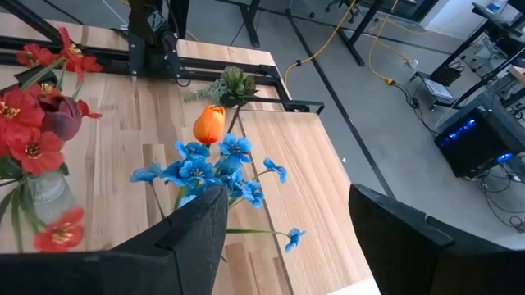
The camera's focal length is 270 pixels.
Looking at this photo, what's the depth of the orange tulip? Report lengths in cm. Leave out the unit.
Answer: 28.9
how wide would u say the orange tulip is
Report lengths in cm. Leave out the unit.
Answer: 3.3
